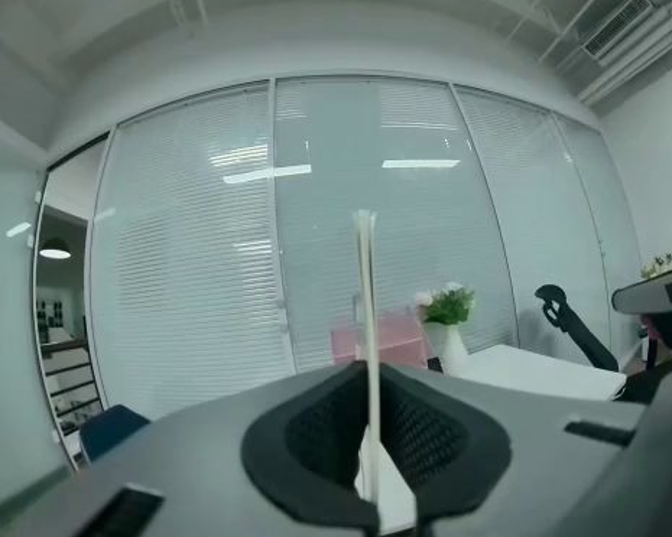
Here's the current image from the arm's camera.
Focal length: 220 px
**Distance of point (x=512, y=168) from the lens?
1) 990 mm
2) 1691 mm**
1)

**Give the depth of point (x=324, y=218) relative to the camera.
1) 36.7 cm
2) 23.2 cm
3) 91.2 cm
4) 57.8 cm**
3)

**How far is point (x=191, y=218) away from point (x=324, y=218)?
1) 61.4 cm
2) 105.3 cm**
1)

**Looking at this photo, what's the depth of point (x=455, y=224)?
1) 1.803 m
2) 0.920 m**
2)

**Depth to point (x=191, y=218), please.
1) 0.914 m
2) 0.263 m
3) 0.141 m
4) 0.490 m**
1)

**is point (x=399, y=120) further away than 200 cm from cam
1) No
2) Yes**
1)

